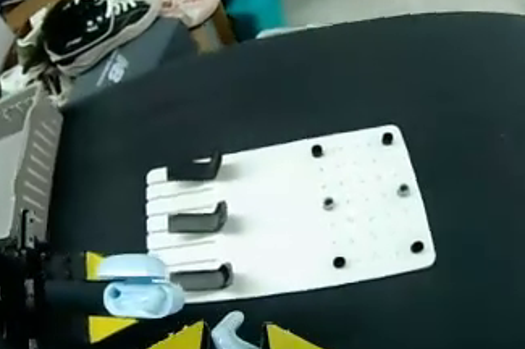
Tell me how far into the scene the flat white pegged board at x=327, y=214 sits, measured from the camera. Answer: 33.4cm
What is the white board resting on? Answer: The white board is on a black tabletop.
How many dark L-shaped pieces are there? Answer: There are three dark L-shaped pieces.
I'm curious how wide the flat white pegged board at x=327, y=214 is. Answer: 15.7cm
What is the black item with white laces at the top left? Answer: A shoe
